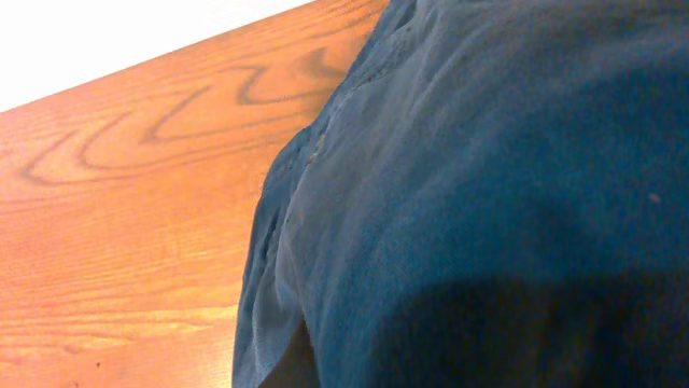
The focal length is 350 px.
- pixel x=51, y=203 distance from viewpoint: 46.8 centimetres
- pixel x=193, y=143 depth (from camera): 43.3 centimetres
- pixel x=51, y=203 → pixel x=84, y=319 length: 16.4 centimetres
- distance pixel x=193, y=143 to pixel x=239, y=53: 12.7 centimetres
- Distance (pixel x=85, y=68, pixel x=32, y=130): 13.1 centimetres
